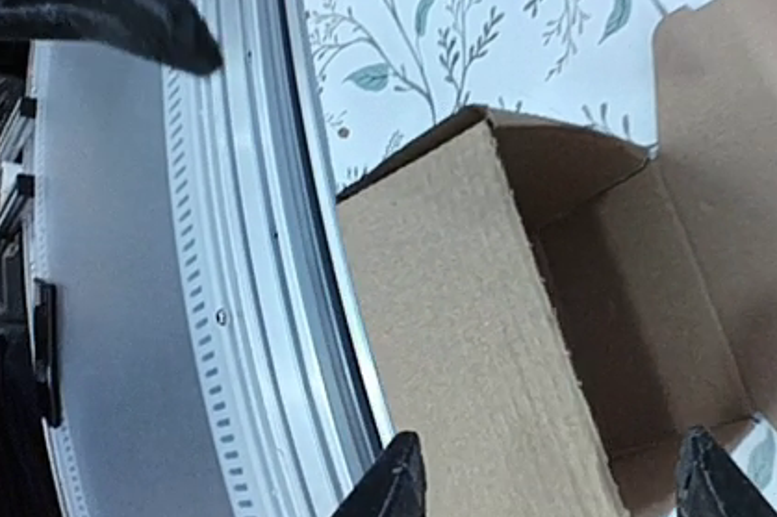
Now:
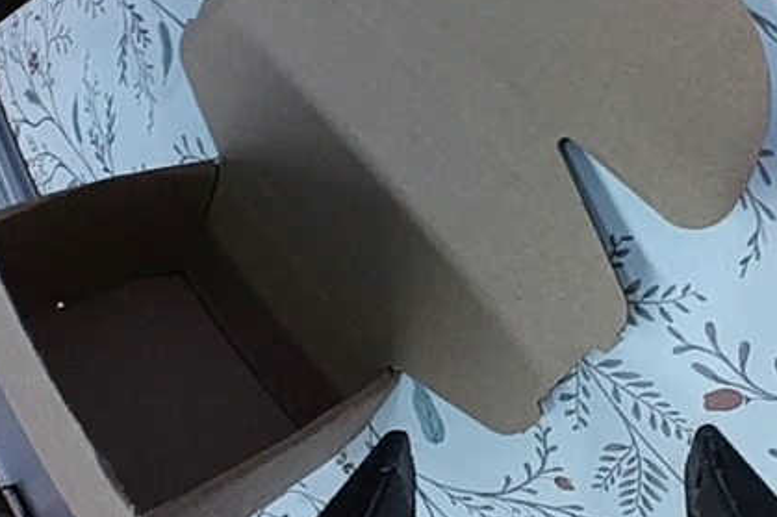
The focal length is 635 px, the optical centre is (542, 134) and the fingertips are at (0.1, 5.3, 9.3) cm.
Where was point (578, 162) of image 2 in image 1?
out of view
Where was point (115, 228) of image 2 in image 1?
[544, 170]
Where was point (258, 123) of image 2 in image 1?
[728, 142]
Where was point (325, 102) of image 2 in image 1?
out of view
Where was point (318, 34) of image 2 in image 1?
out of view
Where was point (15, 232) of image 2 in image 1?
[514, 141]
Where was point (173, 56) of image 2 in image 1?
[629, 23]
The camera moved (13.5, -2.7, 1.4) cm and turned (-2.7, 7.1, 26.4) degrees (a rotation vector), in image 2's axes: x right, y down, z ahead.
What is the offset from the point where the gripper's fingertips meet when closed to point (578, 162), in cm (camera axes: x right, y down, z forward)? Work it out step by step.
Same point in image 1: out of view, so can't triangulate
Depth ≈ 16.8 cm
Right of the camera = (x - centre x) × depth / focal length = (578 - 542) × 16.8 / 635 = 1.0 cm
Down from the camera = (y - centre y) × depth / focal length = (162 - 134) × 16.8 / 635 = 0.7 cm
Offset = (right, down, depth) - fingertips = (1.0, 0.7, 16.8) - (0.1, 5.3, 9.3) = (0.9, -4.6, 7.5) cm
If I closed now, would that point be between the fingertips? no
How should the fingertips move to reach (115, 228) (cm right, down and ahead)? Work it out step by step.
Same point in image 1: (544, 170)
Lens distortion: too large to triangulate
Depth ≈ 19.3 cm
Right of the camera ≈ -15.5 cm
Down from the camera ≈ 3.5 cm
Offset = (right, down, depth) - fingertips = (-15.5, 3.5, 19.3) - (0.1, 5.3, 9.3) = (-15.6, -1.8, 10.0) cm
If I closed now, would that point be between the fingertips? no
